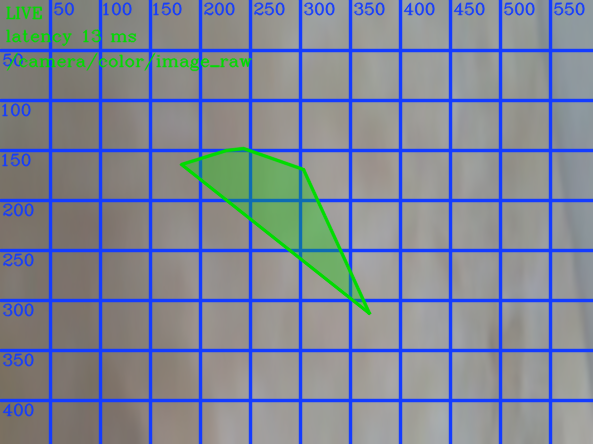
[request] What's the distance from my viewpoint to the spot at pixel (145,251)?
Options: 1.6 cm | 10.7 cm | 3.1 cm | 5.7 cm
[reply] 10.7 cm
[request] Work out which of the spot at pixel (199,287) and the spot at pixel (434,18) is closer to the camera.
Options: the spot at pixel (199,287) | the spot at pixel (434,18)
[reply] the spot at pixel (199,287)
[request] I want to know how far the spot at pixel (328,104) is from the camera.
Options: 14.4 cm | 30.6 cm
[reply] 14.4 cm
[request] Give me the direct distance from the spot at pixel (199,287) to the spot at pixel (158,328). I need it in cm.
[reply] 1.0 cm.
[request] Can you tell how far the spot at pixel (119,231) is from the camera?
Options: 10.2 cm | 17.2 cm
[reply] 10.2 cm
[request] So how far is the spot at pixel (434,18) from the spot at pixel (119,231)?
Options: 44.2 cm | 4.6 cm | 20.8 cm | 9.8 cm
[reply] 9.8 cm
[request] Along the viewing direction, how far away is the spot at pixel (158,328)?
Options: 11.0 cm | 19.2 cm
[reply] 11.0 cm
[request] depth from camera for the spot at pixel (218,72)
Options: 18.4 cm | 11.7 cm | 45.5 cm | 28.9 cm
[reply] 11.7 cm
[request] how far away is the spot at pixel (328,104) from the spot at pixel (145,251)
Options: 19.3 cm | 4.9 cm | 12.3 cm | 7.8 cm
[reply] 4.9 cm
